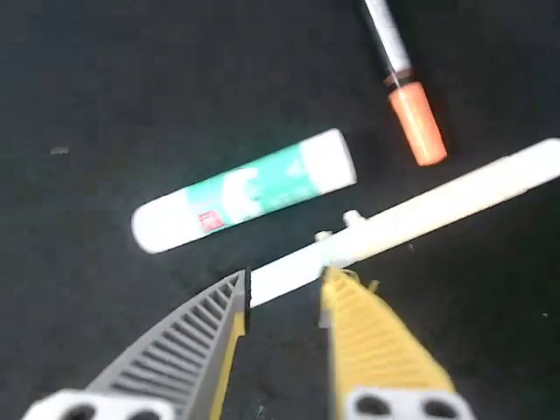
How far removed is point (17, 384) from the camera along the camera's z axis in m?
0.208

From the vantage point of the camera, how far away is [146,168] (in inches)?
7.04

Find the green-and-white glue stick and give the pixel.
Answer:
[244,200]

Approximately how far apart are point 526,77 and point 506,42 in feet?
0.045

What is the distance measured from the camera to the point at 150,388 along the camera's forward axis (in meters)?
0.084

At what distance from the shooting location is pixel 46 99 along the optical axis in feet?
0.641

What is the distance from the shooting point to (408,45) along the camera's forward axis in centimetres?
14.7

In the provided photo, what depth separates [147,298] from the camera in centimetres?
18.1

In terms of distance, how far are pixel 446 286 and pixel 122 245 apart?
14.1 cm

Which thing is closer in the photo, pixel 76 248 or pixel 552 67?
pixel 552 67

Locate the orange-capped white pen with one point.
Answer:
(415, 122)

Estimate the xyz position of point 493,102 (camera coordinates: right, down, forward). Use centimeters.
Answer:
(7.7, -3.6, 13.8)

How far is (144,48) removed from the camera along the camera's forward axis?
0.584 ft

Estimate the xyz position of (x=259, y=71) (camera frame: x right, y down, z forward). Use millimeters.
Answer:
(-4, -55, 162)

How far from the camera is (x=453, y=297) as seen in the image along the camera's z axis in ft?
0.508

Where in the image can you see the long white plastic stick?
(437, 206)

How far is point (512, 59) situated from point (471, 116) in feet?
0.072

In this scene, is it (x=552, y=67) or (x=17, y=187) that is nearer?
(x=552, y=67)

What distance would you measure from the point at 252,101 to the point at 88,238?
0.102 metres
